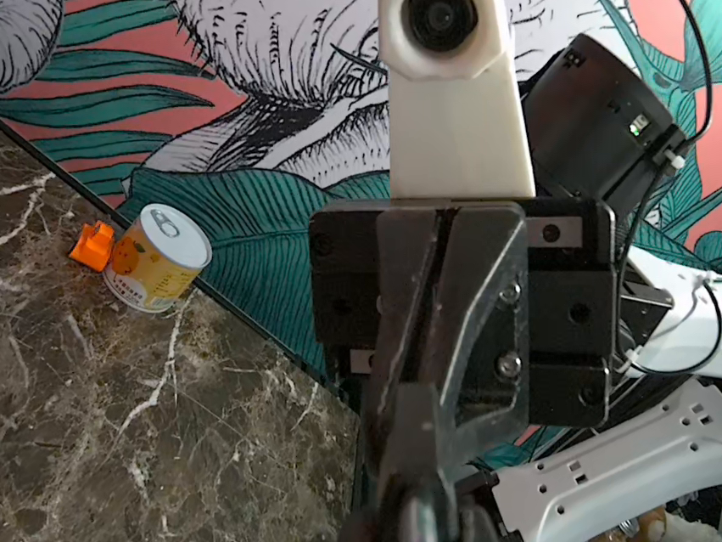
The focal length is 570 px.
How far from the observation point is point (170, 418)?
0.504 meters

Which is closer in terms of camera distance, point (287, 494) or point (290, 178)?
point (287, 494)

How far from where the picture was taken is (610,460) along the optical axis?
0.433 m

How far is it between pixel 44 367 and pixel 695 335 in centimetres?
44.8

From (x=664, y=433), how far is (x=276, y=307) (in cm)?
47.0

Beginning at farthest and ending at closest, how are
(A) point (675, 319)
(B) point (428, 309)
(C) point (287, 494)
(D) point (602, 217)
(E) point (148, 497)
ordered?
(C) point (287, 494)
(E) point (148, 497)
(A) point (675, 319)
(D) point (602, 217)
(B) point (428, 309)

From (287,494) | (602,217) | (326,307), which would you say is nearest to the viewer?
(602,217)

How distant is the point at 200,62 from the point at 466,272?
56.1 cm

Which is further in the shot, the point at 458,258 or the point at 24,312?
the point at 24,312

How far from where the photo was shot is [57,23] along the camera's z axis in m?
0.620

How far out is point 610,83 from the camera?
8.90 inches

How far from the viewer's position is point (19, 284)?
48.4 cm

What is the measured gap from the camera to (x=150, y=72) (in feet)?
2.083

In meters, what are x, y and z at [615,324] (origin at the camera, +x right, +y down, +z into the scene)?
(0.086, 0.016, 0.186)

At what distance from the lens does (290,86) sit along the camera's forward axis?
63.0 cm

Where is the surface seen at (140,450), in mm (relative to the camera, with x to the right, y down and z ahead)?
(-164, 124, 464)

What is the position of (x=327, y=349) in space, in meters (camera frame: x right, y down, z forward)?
(-0.011, 0.025, 0.210)

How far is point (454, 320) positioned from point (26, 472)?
1.196ft

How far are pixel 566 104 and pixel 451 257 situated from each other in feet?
0.400

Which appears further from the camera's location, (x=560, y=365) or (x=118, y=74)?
(x=118, y=74)

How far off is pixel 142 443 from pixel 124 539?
72 mm

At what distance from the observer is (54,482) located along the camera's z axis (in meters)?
0.405

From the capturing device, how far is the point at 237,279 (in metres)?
0.733
